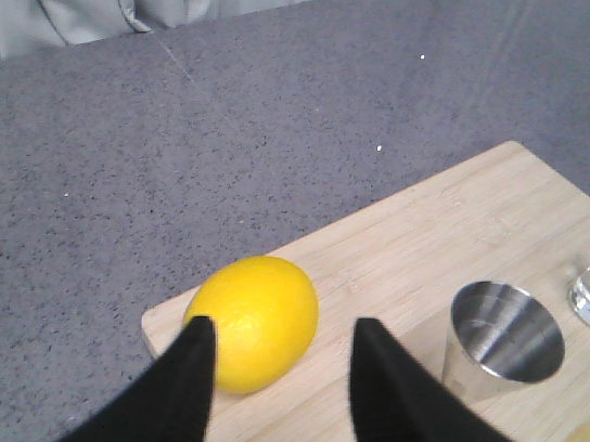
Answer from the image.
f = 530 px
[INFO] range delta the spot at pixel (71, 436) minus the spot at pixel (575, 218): -380mm.
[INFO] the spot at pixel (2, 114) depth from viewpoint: 458mm.
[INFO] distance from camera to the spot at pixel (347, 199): 451mm.
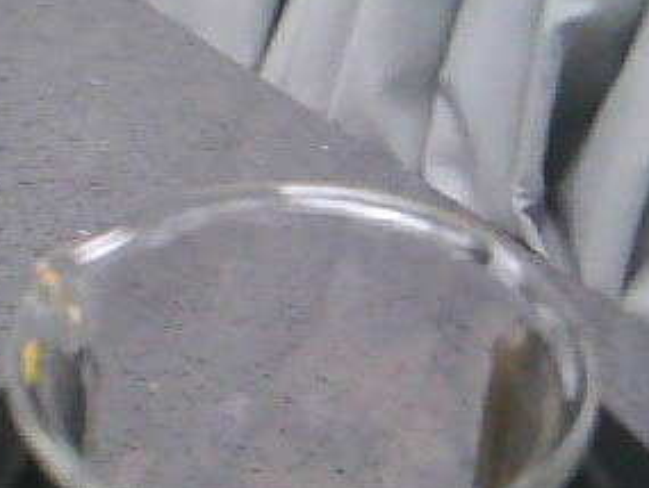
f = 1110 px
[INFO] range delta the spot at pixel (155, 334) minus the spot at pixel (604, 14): -399mm.
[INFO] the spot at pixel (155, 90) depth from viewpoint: 606mm.
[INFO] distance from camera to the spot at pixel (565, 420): 98mm.
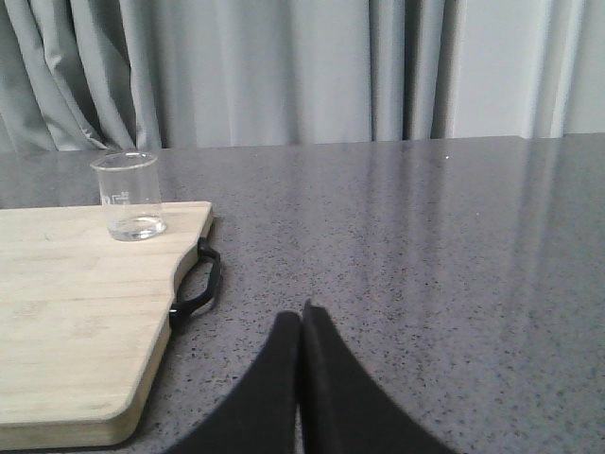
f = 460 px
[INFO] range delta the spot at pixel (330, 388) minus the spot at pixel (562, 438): -124mm.
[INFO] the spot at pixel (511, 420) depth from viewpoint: 214mm.
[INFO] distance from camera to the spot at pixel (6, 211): 445mm.
